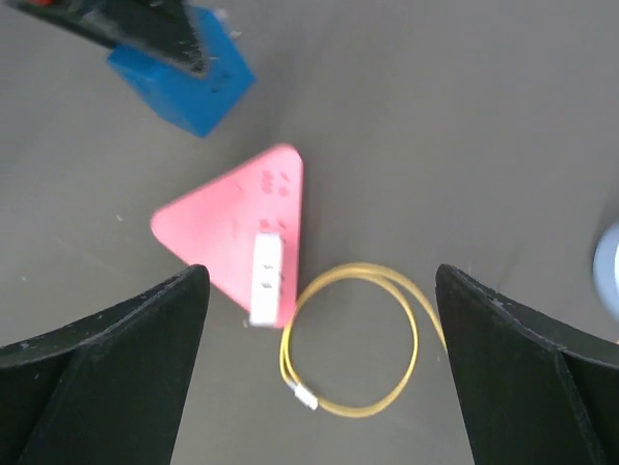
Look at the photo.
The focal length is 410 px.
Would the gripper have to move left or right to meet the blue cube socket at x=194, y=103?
Left

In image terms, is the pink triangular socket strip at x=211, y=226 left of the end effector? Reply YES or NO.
YES

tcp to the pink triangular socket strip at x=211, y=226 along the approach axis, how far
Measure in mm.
124 millimeters

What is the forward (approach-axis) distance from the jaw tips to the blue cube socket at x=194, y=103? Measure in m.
0.152 meters

